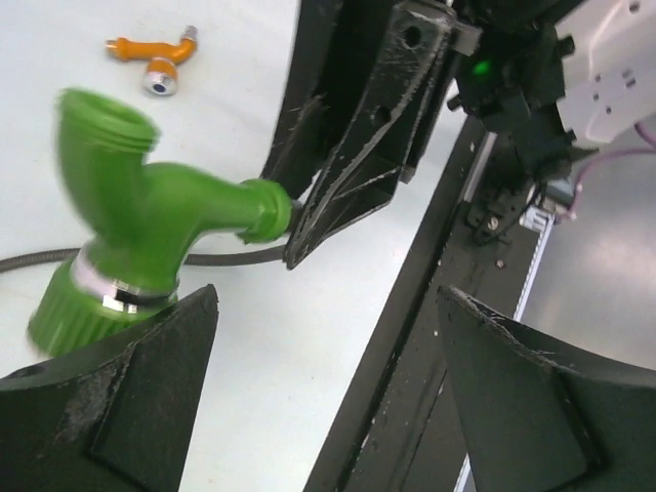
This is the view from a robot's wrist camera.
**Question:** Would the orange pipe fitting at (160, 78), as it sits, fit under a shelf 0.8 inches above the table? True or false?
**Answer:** False.

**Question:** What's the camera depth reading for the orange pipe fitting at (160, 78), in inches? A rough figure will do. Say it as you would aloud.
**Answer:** Twenty inches.

